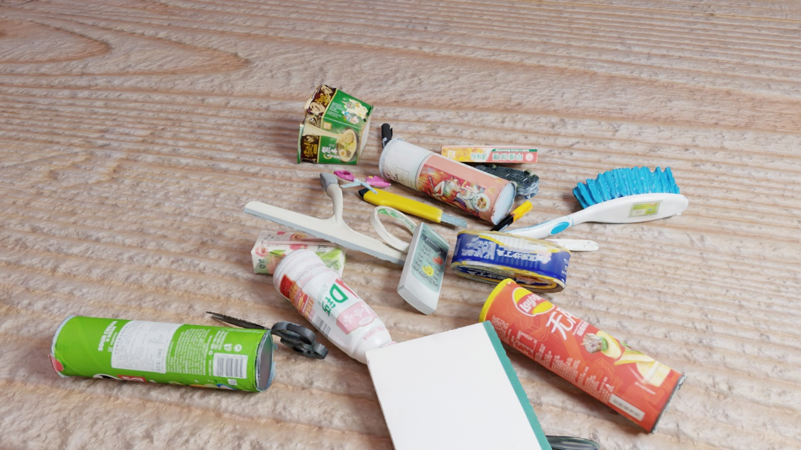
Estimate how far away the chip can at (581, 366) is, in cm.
63.5
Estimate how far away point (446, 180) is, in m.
0.86
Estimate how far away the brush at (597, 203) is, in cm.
85.4
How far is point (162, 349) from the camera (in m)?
0.61
